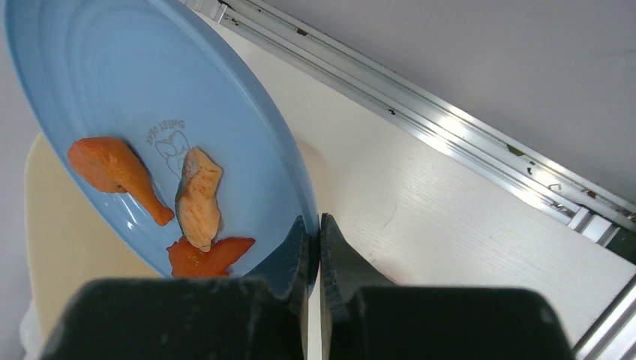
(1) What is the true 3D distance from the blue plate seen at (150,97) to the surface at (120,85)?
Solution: 2.2 cm
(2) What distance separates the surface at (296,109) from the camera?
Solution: 47.1 cm
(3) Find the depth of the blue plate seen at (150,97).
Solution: 16.3 cm
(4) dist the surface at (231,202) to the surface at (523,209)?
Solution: 38.6 cm
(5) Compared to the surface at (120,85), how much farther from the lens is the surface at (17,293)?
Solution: 39.5 cm
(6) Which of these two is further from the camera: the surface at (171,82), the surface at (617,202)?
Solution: the surface at (617,202)
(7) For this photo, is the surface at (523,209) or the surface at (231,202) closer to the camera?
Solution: the surface at (231,202)
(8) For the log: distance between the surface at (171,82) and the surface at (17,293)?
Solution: 66.4 cm
